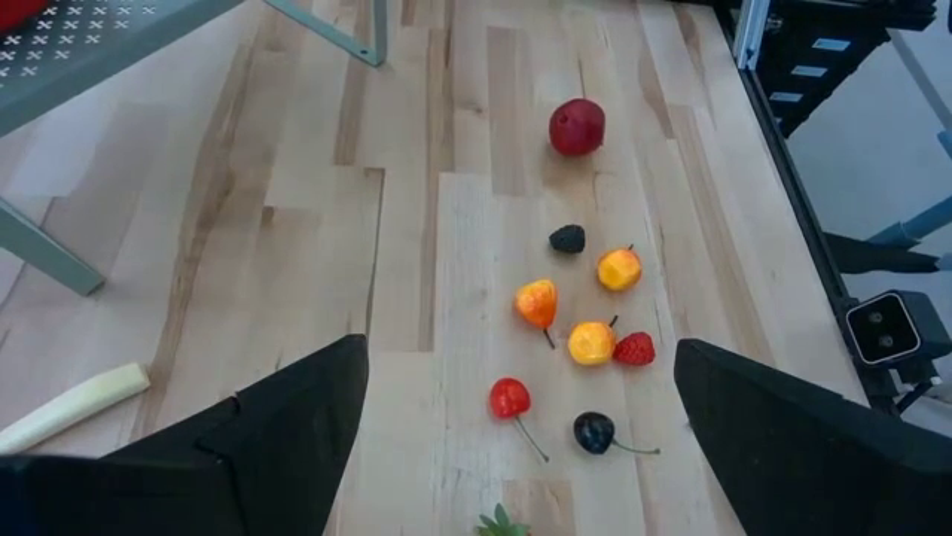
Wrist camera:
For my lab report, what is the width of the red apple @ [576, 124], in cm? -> About 4.5cm.
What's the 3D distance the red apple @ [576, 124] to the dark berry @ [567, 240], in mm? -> The distance is about 101mm.
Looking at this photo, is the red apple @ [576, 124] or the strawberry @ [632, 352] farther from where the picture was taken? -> The farther one is the red apple.
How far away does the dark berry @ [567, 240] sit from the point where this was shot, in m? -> About 0.362m from the camera.
